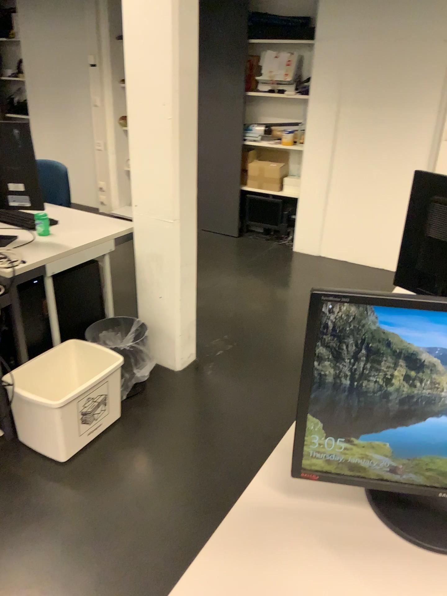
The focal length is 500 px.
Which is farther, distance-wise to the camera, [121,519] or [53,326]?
[53,326]

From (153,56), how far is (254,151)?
2.50 metres

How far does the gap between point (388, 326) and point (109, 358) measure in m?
1.74

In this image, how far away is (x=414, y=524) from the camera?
35.0 inches

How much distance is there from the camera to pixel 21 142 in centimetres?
210

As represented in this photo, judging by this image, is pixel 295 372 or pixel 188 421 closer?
pixel 188 421

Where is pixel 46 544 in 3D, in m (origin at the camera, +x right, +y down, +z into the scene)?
(-0.59, 0.84, 1.66)

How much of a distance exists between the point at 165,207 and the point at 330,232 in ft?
7.27

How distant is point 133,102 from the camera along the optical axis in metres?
2.11

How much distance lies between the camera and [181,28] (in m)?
2.01

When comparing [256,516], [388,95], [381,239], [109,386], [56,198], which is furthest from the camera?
[381,239]

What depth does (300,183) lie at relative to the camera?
4172 millimetres

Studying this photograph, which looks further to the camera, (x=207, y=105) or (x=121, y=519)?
(x=207, y=105)

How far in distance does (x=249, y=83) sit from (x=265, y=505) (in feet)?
12.9

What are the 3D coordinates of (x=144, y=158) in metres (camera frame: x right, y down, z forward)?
(-0.34, -0.59, 2.18)

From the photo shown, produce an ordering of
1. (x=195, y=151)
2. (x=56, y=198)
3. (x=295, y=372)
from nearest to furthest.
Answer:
(x=295, y=372)
(x=56, y=198)
(x=195, y=151)

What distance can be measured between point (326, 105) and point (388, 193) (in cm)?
84

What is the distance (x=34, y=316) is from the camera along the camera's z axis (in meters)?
2.16

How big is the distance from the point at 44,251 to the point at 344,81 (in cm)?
271

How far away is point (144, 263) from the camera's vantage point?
2391 millimetres

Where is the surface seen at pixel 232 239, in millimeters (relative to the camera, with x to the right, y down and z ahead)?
(97, -486, 4664)

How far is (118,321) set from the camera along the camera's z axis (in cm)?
248

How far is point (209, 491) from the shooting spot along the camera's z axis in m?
1.88
